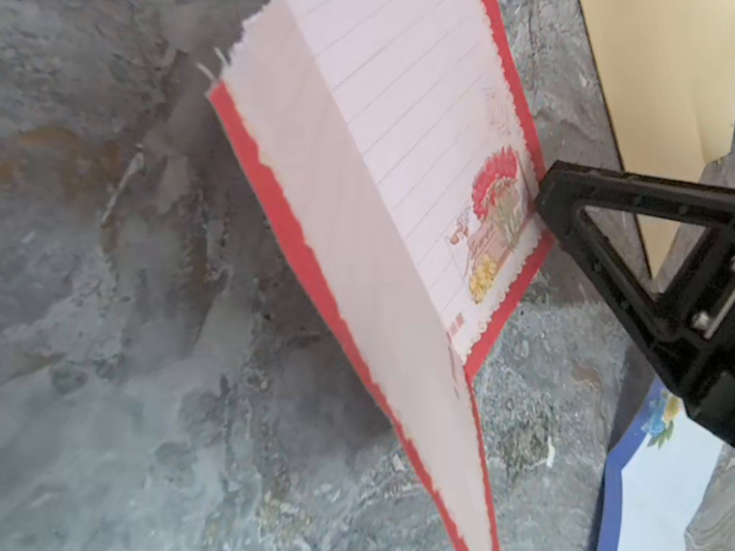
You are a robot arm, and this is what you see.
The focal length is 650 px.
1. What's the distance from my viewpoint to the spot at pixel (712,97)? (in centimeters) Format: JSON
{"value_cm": 39}
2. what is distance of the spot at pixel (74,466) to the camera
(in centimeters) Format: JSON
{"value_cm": 12}
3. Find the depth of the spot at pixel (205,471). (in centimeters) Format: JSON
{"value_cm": 14}
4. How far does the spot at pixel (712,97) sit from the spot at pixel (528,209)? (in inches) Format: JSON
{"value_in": 9}
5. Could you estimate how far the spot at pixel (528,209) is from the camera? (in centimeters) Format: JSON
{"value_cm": 23}
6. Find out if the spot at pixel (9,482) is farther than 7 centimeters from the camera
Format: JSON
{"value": true}
